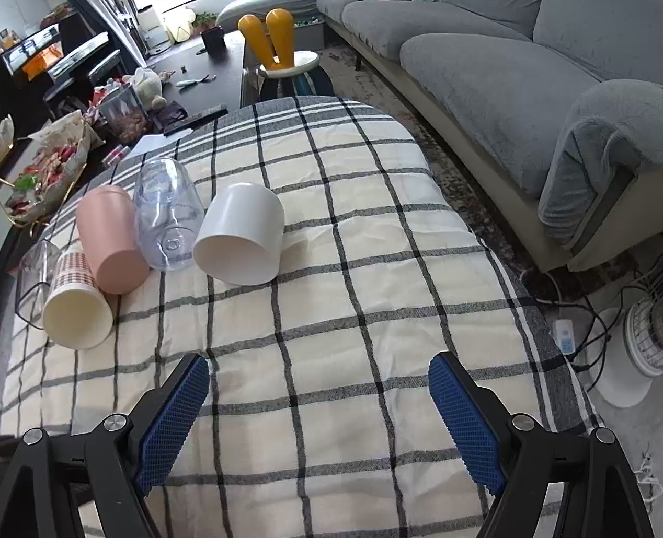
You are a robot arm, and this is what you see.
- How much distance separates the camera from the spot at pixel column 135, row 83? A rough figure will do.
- about 72 cm
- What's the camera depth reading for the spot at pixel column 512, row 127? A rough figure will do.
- about 50 cm
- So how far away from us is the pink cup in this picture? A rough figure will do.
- about 25 cm
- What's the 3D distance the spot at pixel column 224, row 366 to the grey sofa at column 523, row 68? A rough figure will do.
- about 91 cm
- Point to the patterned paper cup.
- column 76, row 303
